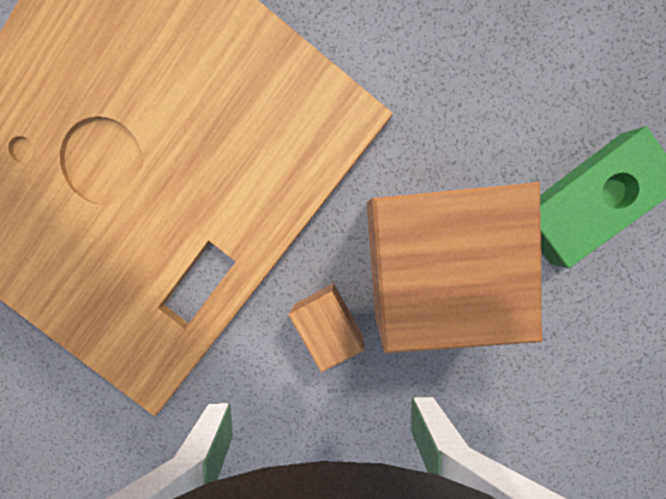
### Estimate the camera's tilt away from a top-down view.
approx. 6 degrees

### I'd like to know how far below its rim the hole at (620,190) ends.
approx. 10 mm

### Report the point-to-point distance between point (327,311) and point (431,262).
approx. 59 mm

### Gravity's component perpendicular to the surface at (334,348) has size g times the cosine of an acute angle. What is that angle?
approx. 0 degrees

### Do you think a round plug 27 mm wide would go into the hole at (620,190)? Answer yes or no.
no

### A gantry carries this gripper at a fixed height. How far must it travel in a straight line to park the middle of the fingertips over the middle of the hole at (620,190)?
approx. 154 mm

